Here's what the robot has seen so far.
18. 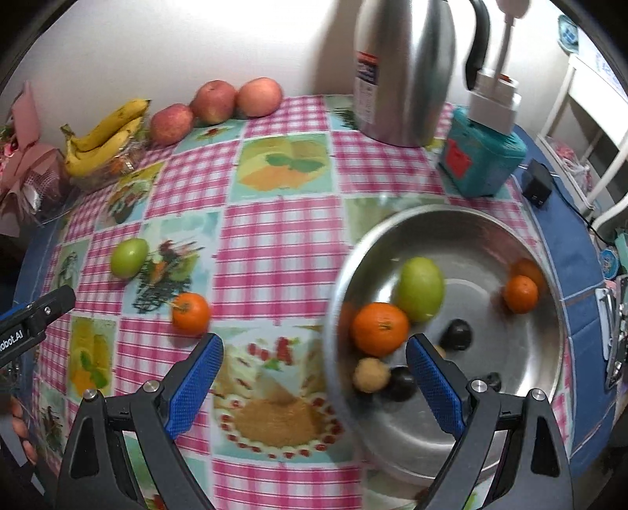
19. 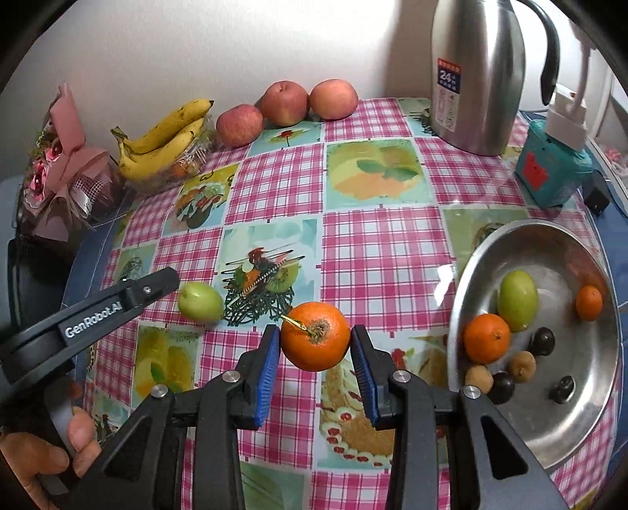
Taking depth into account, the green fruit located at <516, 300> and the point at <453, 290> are 0.061 meters apart.
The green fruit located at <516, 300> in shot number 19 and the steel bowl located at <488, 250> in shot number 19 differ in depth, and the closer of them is the green fruit.
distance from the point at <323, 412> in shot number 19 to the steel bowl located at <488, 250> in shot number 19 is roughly 0.189 meters
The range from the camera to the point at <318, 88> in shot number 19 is 0.285 meters.
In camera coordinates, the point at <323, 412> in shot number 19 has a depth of 0.173 meters.
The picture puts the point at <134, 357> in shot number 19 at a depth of 0.239 meters.
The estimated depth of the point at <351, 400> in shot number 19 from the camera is 0.172 meters.
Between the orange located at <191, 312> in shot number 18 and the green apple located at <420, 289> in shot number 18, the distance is 0.173 meters.
